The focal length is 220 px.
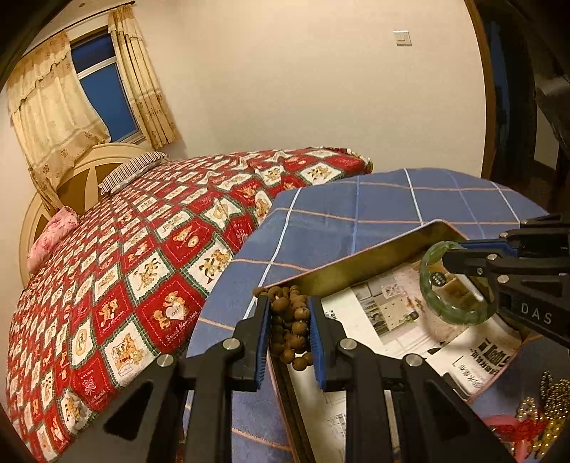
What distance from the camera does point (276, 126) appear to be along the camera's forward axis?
1572 mm

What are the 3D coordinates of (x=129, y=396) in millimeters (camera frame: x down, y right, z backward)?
(45, -47, -40)

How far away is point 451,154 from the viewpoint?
91.9 centimetres

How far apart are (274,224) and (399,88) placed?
1.207 m

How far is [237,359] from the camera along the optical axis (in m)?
0.069

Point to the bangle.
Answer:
(452,285)

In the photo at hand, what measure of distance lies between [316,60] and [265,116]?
67.0cm

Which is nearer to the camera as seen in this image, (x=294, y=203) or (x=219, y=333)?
(x=219, y=333)

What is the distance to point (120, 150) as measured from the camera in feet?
4.559

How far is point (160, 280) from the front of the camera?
0.950 ft

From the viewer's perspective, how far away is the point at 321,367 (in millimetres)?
66

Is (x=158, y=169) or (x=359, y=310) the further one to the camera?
(x=158, y=169)

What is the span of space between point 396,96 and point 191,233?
4.155 ft

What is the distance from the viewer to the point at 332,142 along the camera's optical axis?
1394 mm

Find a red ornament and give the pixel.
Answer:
[518,428]

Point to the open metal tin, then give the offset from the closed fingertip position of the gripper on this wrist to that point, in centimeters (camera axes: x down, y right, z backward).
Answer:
(360, 262), offset (-2.0, 6.5, -5.8)

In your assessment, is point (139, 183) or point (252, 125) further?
point (252, 125)

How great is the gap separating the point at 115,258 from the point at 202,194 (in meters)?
0.261

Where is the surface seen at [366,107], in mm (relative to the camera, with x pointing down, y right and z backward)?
(-836, 479, -1076)

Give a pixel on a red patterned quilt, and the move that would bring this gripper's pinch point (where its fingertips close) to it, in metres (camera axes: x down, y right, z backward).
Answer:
[143,256], offset (-0.014, -0.267, -0.211)

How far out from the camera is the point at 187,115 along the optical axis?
5.950 feet

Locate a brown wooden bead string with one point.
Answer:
(289, 322)
